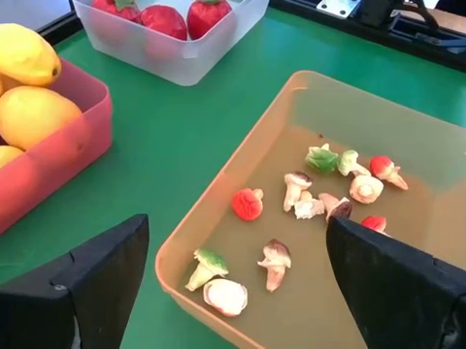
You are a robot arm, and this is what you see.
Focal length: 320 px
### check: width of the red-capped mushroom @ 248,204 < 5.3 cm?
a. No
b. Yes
b. Yes

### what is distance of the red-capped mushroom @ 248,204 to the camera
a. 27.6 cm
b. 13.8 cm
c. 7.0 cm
a. 27.6 cm

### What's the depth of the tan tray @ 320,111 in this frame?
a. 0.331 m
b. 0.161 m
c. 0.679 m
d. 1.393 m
a. 0.331 m

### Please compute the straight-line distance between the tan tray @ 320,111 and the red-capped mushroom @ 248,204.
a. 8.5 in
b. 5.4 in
b. 5.4 in

